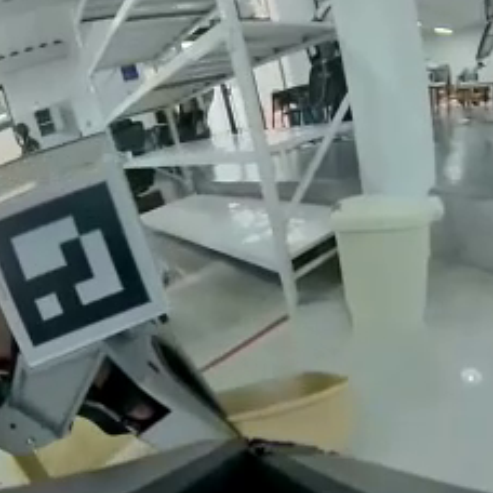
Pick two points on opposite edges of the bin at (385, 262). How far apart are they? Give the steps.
Physical span ≈ 25.9 cm
Opposite edges: (340, 262), (427, 262)
Apparent span = 427 − 340 = 87 px
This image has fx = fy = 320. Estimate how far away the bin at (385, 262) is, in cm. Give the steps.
Depth = focal length × physical span / apparent span = 320 × 25.9 / 87 = 95.3 cm
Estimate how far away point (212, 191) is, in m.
2.801
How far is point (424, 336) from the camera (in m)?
0.961
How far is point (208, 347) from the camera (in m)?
1.208
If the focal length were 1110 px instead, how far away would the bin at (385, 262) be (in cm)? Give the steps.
Depth = focal length × physical span / apparent span = 1110 × 25.9 / 87 = 330.4 cm
